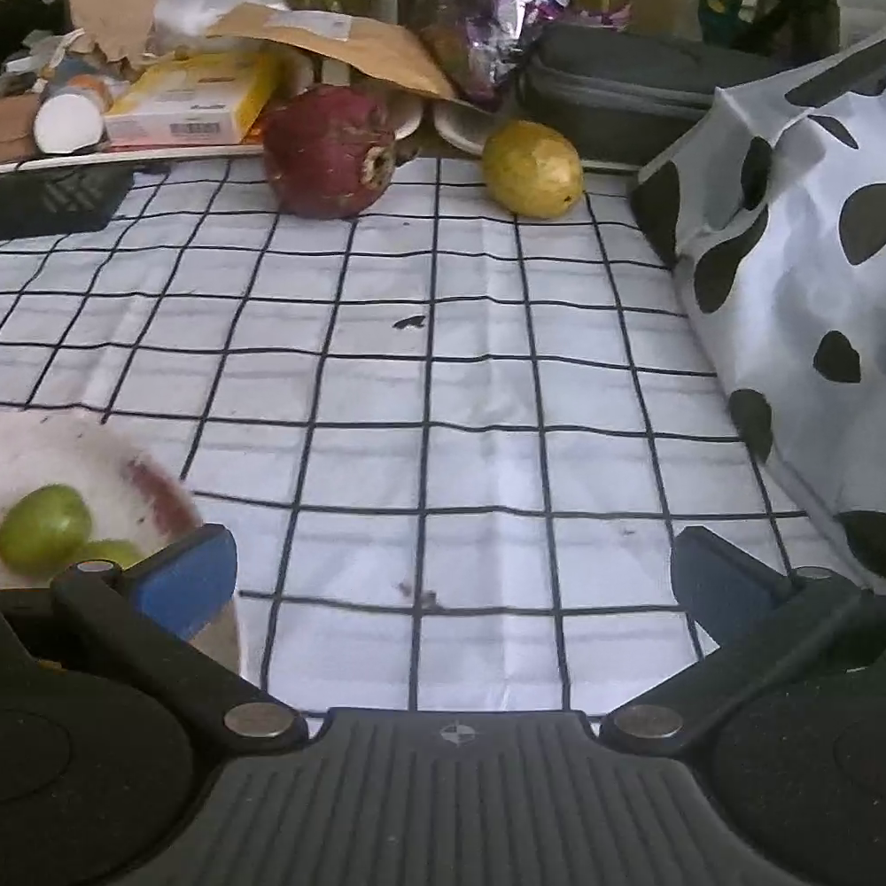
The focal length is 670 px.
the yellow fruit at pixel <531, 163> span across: 2 inches
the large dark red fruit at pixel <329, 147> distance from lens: 13 inches
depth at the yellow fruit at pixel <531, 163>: 14 inches
